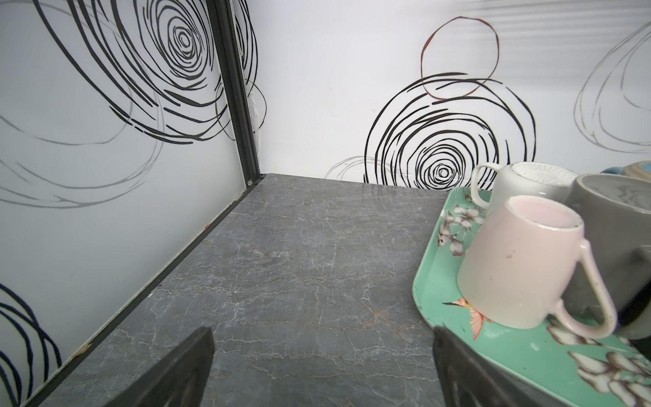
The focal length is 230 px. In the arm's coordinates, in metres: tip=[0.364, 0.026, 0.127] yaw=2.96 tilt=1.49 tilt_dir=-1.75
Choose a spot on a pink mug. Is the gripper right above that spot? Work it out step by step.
Pink mug: at (520, 261)
Where the gripper would land: below the image
Gap right in the image ≈ 0.169 m
Gap up in the image ≈ 0.087 m
Image right, in the arm's axes = (cos(yaw), sin(yaw)) = (cos(2.96), sin(2.96)) = (-0.984, 0.181)
Image up, in the arm's axes = (-sin(yaw), cos(yaw)) = (-0.181, -0.984)
Move = gap right × image right + gap up × image up = 0.169 × (-0.984, 0.181) + 0.087 × (-0.181, -0.984) = (-0.182, -0.055) m
Goal = tip + move = (0.364, 0.026) + (-0.182, -0.055) = (0.182, -0.029) m
Distance to move = √((-0.182)² + (-0.055)²) = 0.190 m
Lined up (within 0.02 m)? 0.190 ≥ 0.02, so no
